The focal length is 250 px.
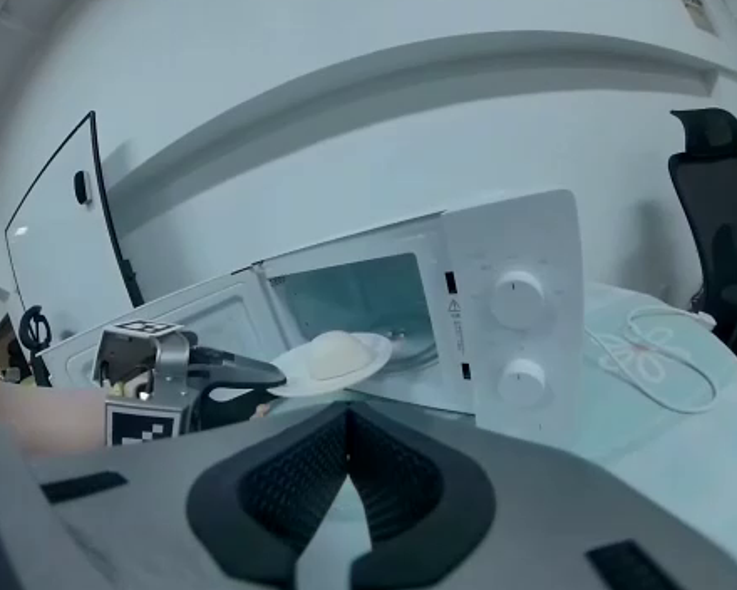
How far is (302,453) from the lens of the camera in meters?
0.07

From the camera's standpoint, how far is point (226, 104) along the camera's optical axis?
0.55 metres

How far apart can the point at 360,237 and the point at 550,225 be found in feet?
0.59

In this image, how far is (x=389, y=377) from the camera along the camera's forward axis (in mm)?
360

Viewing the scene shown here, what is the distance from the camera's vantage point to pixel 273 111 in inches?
25.47

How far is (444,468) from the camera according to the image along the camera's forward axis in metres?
0.06

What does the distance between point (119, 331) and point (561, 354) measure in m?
0.39

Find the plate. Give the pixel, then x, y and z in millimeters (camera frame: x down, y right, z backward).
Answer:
[302,381], at (101, -75, -281)

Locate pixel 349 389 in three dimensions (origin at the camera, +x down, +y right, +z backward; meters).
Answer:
(0.163, -0.031, -0.423)

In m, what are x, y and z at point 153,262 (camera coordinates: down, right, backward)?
(-0.125, -0.924, -0.864)

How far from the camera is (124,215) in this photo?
2.642ft

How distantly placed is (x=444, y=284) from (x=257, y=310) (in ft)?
1.03

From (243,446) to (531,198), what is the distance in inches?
7.76

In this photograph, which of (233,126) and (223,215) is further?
(223,215)

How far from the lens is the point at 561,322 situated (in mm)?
163

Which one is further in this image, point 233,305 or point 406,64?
point 406,64

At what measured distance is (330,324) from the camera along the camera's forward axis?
1.801ft

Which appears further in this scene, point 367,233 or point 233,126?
point 233,126
